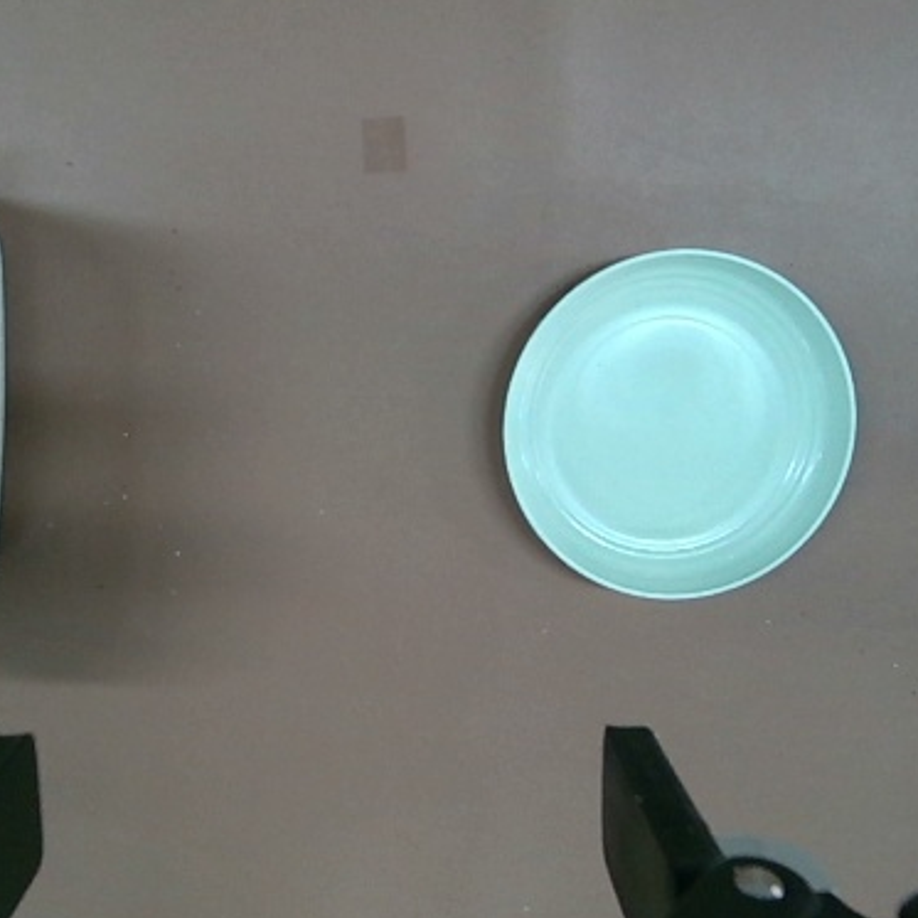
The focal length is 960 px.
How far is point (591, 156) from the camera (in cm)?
53.7
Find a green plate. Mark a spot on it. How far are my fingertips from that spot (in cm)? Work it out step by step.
Where the fingertips would meet: pixel (327, 752), depth: about 16.4 cm
Green plate: pixel (682, 392), depth: about 54.8 cm
Forward = object depth - fingertip depth = 54.8 - 16.4 = 38.4 cm
Right of the fingertips: about 18.0 cm
Down from the fingertips: about -6.2 cm
Straight-line distance = sqrt(forward^2 + right^2 + down^2) = sqrt(38.4^2 + 18.0^2 + (-6.2)^2) = 42.9 cm
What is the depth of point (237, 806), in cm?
58.3
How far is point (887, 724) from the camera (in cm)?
58.1
